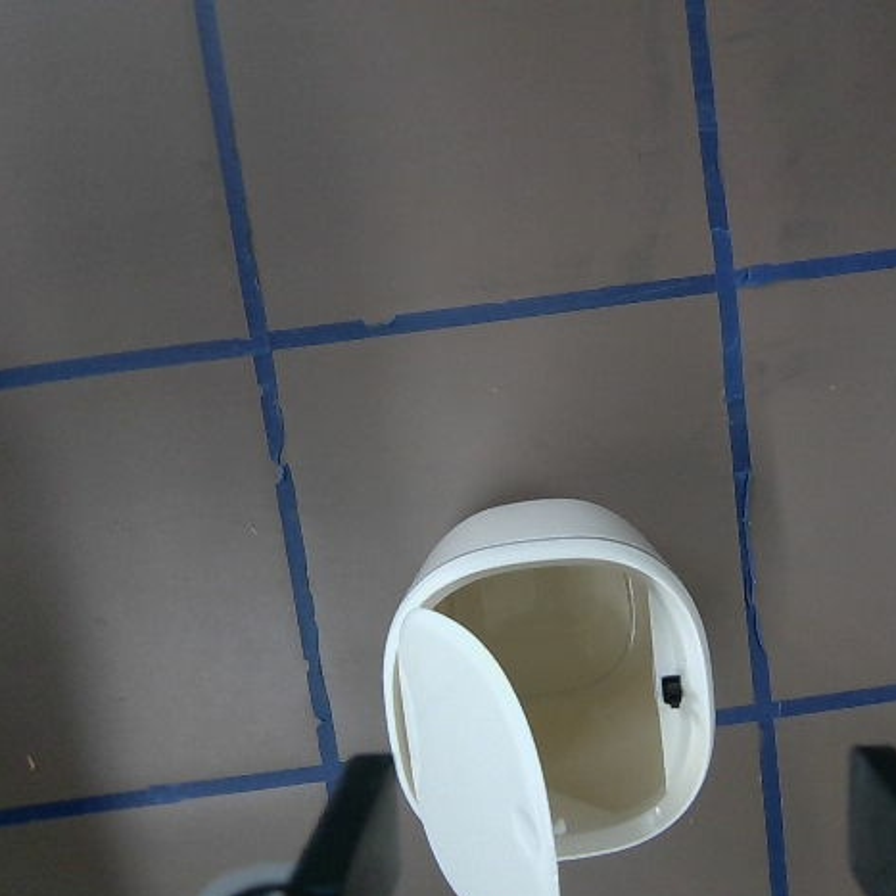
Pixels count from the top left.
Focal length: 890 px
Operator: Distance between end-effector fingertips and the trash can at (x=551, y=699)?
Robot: 32.7 centimeters
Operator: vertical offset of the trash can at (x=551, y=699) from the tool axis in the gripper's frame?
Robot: down 10.0 centimeters
